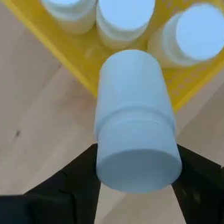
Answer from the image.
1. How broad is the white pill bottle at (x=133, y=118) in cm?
Close to 3.7 centimetres.
